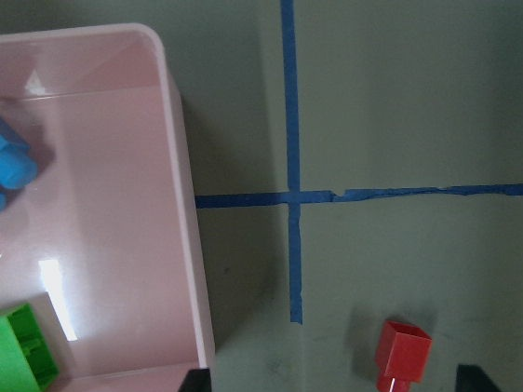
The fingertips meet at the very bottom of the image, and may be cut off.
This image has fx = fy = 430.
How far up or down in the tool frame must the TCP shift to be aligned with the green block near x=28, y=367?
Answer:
down: 6.1 centimetres
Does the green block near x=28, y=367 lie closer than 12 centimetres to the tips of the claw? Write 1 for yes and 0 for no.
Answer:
0
